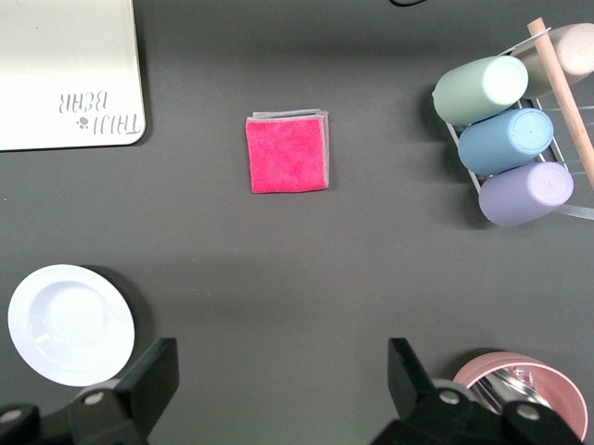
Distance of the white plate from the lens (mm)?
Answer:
638
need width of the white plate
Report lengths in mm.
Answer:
225
